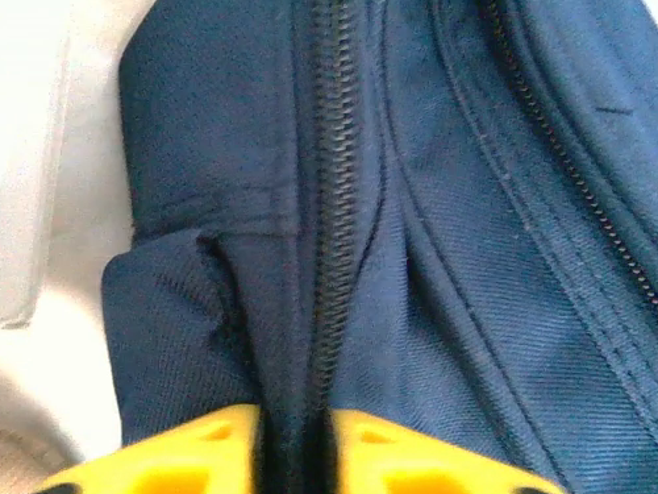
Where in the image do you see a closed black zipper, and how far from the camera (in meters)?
(328, 187), 0.091 meters

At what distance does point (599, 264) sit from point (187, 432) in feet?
0.41

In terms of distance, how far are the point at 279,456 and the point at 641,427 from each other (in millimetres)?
112

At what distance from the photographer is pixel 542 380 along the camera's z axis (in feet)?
0.46

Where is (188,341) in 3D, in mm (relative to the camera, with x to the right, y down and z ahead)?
(-26, 18, 95)

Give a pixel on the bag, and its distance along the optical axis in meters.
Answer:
(473, 266), 0.140 meters

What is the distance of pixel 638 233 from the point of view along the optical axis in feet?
0.50

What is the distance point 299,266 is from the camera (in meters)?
0.09

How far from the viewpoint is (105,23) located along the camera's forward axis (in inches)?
4.40

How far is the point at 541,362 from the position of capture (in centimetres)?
14.1

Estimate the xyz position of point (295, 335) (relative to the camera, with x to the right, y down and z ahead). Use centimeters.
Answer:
(-0.6, 1.5, 8.9)

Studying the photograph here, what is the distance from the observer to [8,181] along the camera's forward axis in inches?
2.98

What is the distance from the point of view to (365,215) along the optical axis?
9.3 centimetres

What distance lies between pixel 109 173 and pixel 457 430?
0.349 feet

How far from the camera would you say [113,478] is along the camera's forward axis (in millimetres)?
64

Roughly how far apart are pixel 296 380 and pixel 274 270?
19 millimetres

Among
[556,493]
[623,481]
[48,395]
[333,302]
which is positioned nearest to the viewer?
[556,493]

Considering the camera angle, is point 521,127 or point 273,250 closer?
point 273,250

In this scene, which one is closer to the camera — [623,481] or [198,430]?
[198,430]
